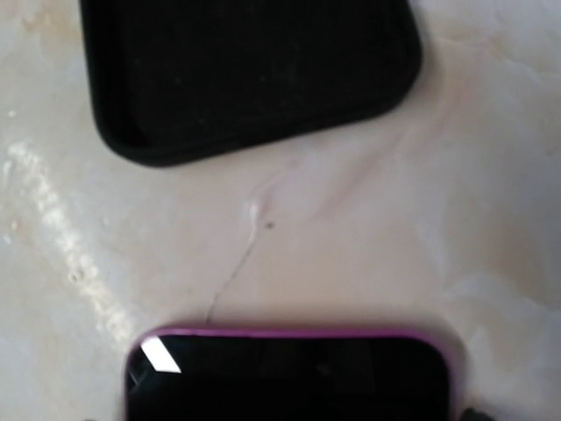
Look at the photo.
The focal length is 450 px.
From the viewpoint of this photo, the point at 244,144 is 10.0 cm away.
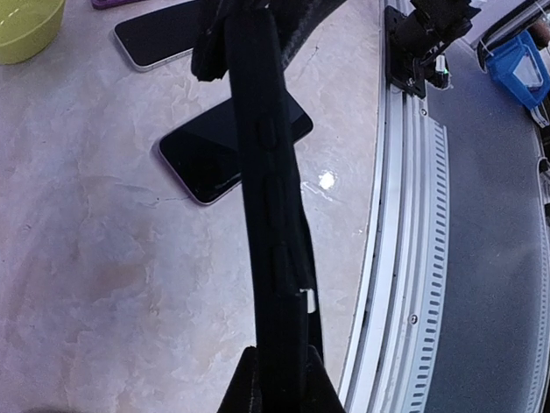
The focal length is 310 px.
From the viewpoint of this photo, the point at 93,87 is 23.9 cm away.
